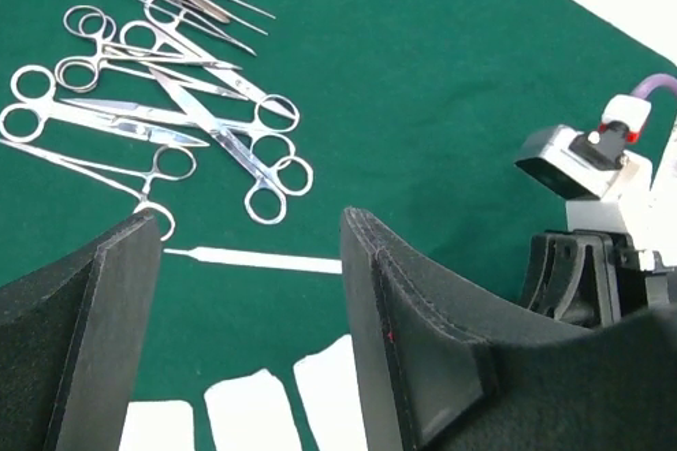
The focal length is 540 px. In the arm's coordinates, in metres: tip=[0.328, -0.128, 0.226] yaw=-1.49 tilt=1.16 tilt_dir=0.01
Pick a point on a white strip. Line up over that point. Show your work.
White strip: pixel (256, 435)
Going straight down, the gripper lands at: (211, 272)
Offset right in the picture ~ 0.029 m
Offset up in the picture ~ -0.097 m
Picture right, in the arm's axes = (cos(yaw), sin(yaw)) = (cos(-1.49), sin(-1.49)) = (0.081, -0.997)
Picture up, in the arm's axes = (-sin(yaw), cos(yaw)) = (0.997, 0.081)
Move = offset right * picture right + offset up * picture up = 0.029 * (0.081, -0.997) + (-0.097) * (0.997, 0.081) = (-0.094, -0.037) m
Goal = tip + move = (0.328, -0.128) + (-0.094, -0.037) = (0.234, -0.165) m
Length of the move = sqrt((-0.094)**2 + (-0.037)**2) = 0.101 m
Lined up already (within 0.02 m)? 0.101 >= 0.02, so no
